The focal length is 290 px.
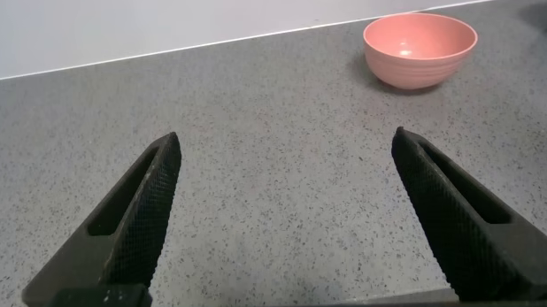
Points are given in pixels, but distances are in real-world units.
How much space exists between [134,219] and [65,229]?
31.5 cm

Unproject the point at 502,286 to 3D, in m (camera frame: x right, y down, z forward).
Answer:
(0.054, 0.031, 0.068)

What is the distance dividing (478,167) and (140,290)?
369 millimetres

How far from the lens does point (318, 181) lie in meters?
0.331

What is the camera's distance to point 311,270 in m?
0.261

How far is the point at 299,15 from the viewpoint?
23.84 inches

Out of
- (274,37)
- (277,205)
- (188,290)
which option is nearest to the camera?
(188,290)

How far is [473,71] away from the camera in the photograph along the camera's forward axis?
453 mm

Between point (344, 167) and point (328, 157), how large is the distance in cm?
2.4

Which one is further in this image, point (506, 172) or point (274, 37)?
point (274, 37)

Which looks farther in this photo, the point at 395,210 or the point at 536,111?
the point at 536,111

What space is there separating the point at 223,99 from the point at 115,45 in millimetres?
318

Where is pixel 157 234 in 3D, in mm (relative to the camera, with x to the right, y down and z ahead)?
(-38, 27, 92)

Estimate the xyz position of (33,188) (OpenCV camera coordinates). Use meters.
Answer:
(-0.317, 0.047, 0.365)

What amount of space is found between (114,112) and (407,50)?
496 millimetres

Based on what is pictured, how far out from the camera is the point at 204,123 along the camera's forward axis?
426mm

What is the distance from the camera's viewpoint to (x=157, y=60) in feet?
1.940

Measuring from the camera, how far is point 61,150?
415 millimetres

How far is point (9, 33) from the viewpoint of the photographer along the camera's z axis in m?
0.548

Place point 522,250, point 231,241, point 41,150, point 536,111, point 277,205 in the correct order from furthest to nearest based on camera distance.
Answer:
point 41,150
point 536,111
point 277,205
point 231,241
point 522,250

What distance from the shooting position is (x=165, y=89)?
1.661 ft

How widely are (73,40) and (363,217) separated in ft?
2.137
